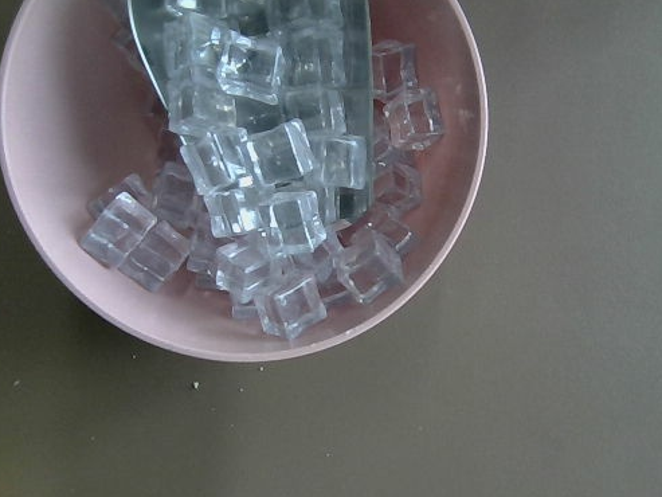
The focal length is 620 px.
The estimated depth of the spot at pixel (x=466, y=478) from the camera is 14 inches.
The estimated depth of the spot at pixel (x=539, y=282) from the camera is 14 inches.
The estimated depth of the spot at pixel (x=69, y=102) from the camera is 12 inches.
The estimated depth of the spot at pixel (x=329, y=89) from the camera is 11 inches.
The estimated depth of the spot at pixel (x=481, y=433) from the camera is 14 inches.
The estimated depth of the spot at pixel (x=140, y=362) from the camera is 14 inches.
